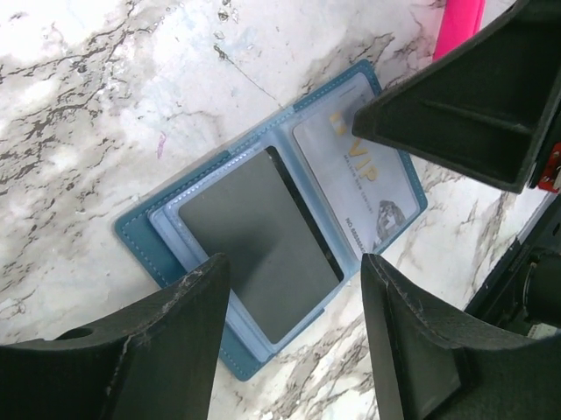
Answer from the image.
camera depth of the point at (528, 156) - 13.2 cm
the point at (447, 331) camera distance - 7.1 cm
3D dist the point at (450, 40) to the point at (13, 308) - 26.5 cm
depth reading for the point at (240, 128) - 18.3 cm
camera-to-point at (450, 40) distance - 23.1 cm
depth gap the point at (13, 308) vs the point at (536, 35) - 2.3 cm
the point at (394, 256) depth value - 24.3 cm
